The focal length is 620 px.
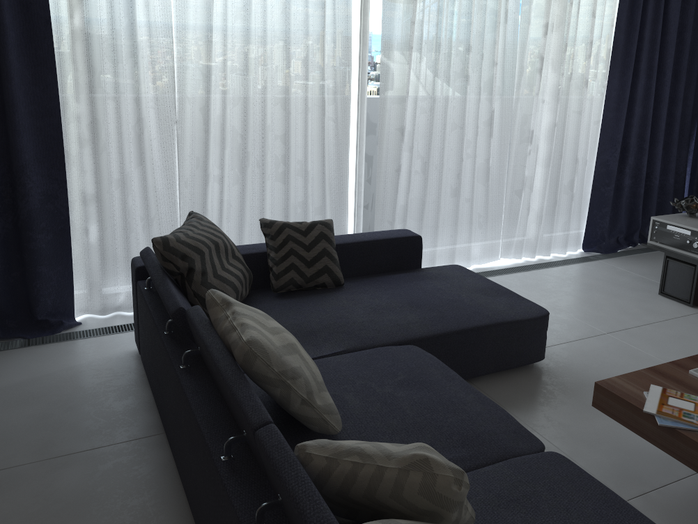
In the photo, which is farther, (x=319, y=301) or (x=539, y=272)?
(x=539, y=272)

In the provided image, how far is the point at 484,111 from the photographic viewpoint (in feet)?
14.2

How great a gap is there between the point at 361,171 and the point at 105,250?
170 centimetres

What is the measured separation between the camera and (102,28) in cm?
319

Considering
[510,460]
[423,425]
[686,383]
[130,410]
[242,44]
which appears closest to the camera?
[510,460]

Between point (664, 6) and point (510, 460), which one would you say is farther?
point (664, 6)

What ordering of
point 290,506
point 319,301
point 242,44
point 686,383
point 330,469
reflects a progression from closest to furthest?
point 290,506
point 330,469
point 686,383
point 319,301
point 242,44

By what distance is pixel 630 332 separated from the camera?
11.9ft

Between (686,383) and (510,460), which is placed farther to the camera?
(686,383)

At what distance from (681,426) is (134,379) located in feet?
7.47

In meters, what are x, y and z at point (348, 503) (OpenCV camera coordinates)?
(0.00, 0.56, 1.48)

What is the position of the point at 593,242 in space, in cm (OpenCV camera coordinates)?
(206, -17, 519)

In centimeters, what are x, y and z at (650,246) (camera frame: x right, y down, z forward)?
(207, -11, 424)

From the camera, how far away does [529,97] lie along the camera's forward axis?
14.6 ft

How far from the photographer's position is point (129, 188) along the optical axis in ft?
11.4

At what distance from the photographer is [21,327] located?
3382 millimetres

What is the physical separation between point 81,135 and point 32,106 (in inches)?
11.5

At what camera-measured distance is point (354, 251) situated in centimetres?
348

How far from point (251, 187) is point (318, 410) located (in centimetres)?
213

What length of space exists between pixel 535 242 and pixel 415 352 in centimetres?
258

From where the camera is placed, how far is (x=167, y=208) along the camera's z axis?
142 inches

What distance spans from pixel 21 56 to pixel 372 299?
2.13m

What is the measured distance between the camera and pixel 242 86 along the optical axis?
11.6 feet
